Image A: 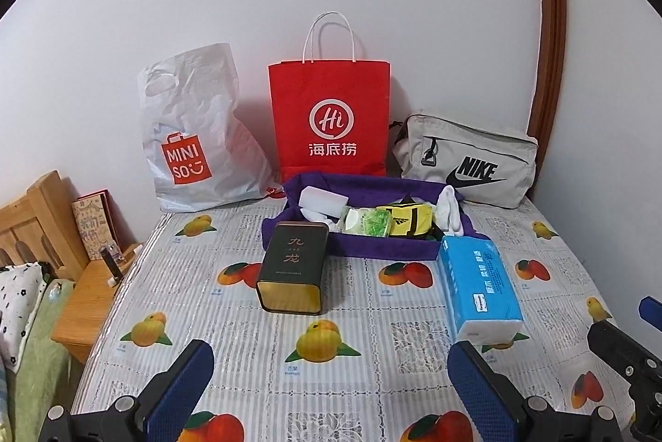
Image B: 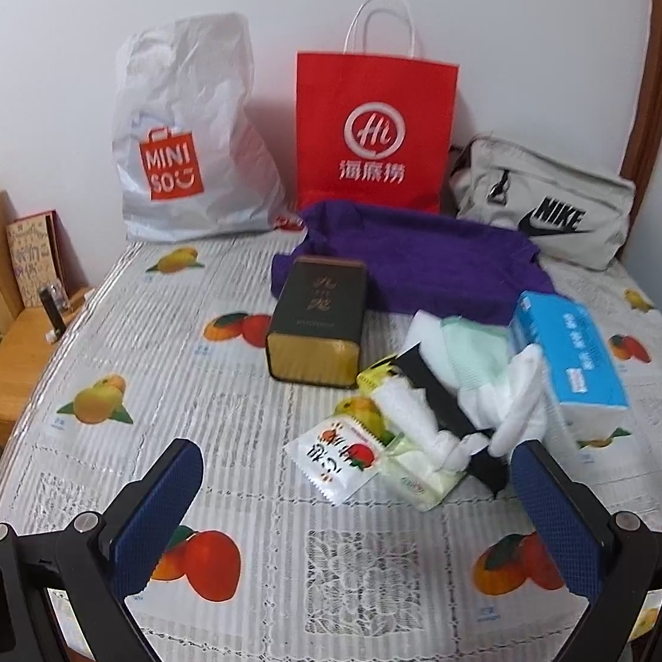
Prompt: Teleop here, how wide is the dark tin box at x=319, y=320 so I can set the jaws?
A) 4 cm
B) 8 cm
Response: B) 8 cm

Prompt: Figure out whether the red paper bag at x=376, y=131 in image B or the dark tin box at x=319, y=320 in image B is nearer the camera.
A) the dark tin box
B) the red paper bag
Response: A) the dark tin box

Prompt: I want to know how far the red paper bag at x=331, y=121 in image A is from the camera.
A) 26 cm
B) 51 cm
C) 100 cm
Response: B) 51 cm

